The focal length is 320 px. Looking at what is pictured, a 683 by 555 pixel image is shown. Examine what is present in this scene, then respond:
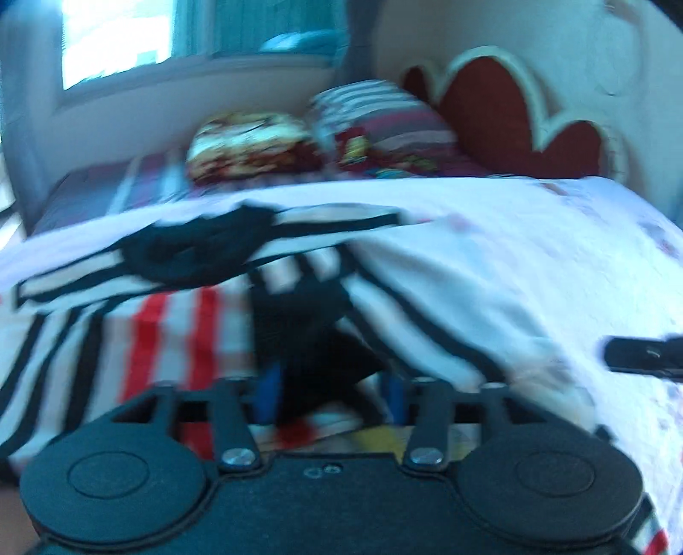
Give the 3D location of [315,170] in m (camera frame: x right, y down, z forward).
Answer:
(-0.064, -0.434, 1.101)

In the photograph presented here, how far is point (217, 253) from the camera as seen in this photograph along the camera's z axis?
0.803 ft

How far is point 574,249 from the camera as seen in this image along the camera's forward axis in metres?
0.320

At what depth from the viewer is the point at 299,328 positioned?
190 mm

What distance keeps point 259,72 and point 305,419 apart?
170.7 centimetres

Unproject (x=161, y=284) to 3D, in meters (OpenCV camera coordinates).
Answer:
(-0.129, -0.004, 0.214)

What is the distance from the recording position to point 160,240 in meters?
0.253

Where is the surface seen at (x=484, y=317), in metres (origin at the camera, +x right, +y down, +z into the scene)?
(0.107, 0.020, 0.206)

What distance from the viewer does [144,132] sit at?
4.051 ft

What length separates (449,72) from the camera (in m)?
1.244

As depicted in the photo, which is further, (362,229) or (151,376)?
(362,229)

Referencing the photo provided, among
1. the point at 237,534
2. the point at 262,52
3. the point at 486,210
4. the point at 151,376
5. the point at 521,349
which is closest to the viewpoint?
the point at 237,534

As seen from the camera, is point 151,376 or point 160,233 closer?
point 151,376

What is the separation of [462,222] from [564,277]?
0.130 meters

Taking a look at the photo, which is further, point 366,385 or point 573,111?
point 573,111

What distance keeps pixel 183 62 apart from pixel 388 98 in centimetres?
102.1

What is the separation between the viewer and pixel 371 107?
45.35 inches

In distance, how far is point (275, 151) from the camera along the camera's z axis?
101.3 cm

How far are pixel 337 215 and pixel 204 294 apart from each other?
0.150 meters

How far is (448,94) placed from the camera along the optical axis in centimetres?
130.9

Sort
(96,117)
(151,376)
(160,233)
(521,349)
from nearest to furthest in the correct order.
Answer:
1. (151,376)
2. (521,349)
3. (160,233)
4. (96,117)

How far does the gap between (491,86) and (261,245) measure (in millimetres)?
1413

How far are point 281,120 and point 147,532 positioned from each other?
1386 millimetres
